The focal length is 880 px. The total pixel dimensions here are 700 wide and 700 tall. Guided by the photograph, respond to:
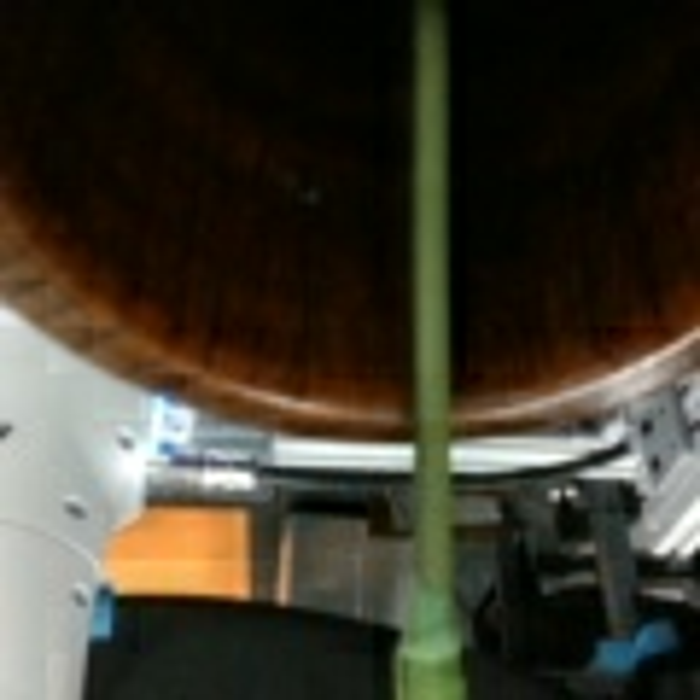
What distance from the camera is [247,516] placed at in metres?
2.278

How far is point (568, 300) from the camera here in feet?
0.363

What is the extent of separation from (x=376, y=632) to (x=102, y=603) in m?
0.341

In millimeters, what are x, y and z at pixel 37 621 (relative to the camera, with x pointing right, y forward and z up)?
(-138, 363, -99)

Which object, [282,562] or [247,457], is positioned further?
[282,562]

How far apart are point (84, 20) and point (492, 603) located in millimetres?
1884

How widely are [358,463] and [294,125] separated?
0.541m

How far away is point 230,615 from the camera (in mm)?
1076

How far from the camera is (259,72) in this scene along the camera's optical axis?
131 mm

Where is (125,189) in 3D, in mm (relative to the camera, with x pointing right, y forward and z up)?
(-29, 102, 22)

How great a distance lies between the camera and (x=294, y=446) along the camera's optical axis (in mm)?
631

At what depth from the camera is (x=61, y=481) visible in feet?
1.299

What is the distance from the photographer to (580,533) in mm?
1980

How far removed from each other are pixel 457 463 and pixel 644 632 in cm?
66.1

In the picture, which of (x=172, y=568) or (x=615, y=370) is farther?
(x=172, y=568)

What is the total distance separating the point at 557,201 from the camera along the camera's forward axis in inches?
4.75

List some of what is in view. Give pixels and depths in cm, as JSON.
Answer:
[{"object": "vase", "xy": [294, 218], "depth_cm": 12.4}, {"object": "green stem", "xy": [428, 364], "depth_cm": 7.2}]

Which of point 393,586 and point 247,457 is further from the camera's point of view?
point 393,586
